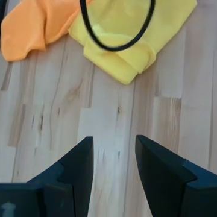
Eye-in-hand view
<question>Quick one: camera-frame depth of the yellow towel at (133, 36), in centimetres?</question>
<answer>34.4 cm</answer>
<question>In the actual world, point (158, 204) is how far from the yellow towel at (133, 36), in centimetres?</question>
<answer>31.4 cm</answer>
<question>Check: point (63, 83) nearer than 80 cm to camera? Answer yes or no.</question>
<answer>yes</answer>
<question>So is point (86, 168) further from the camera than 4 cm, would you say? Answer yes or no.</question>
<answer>yes</answer>
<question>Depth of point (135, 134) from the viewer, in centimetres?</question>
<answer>33.5 cm</answer>
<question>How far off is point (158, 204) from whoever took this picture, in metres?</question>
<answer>0.077 m</answer>
